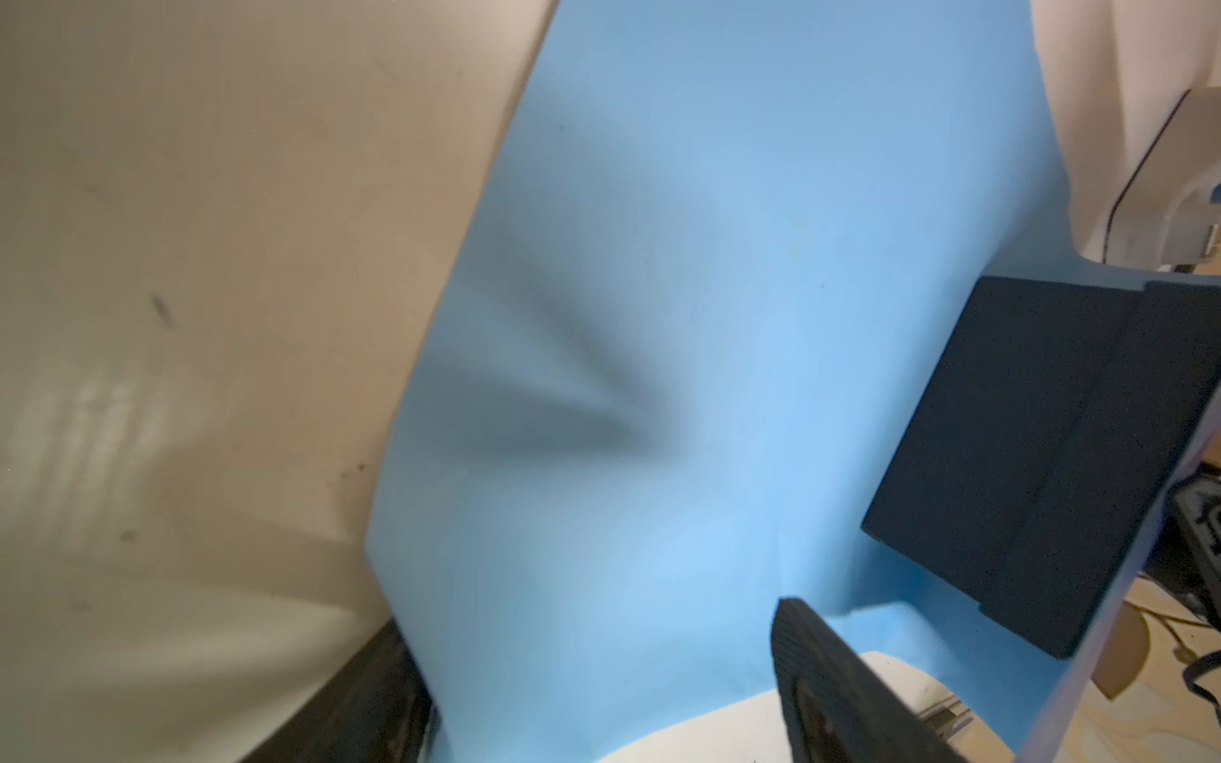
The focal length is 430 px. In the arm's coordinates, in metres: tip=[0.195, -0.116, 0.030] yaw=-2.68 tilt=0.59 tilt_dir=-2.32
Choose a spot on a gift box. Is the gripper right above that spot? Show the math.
Gift box: pixel (1031, 455)
Where the gripper would land: (559, 566)
Gap right in the picture ≈ 0.181 m
Gap up in the picture ≈ 0.005 m
Picture right, in the arm's axes = (cos(yaw), sin(yaw)) = (cos(-2.68), sin(-2.68)) = (-0.895, -0.445)
Picture up, in the arm's axes = (-sin(yaw), cos(yaw)) = (0.445, -0.895)
Move = gap right × picture right + gap up × picture up = 0.181 × (-0.895, -0.445) + 0.005 × (0.445, -0.895) = (-0.160, -0.085) m
Goal = tip + move = (0.195, -0.116) + (-0.160, -0.085) = (0.035, -0.201) m
Distance to move = √((-0.160)² + (-0.085)²) = 0.181 m
Lined up (within 0.02 m)? 0.181 ≥ 0.02, so no
